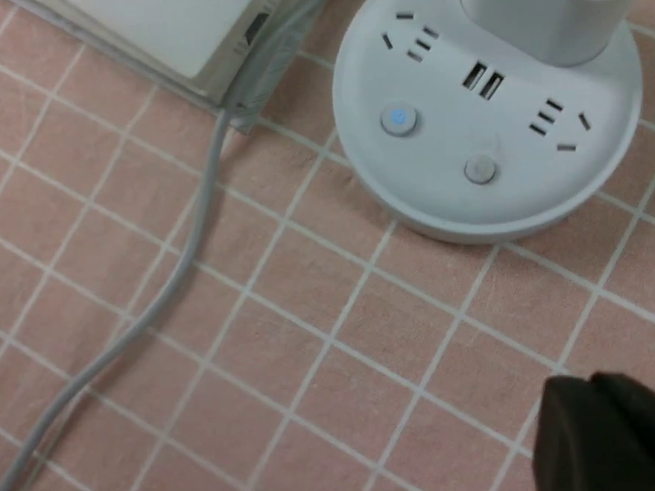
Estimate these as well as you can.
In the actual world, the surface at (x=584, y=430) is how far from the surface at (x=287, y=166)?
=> 9.9in
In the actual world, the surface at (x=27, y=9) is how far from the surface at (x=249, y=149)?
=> 5.9in
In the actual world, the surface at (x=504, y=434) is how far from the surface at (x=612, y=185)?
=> 4.9in
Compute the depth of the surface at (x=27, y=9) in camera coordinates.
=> 14.4in
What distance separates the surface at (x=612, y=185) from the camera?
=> 12.4in
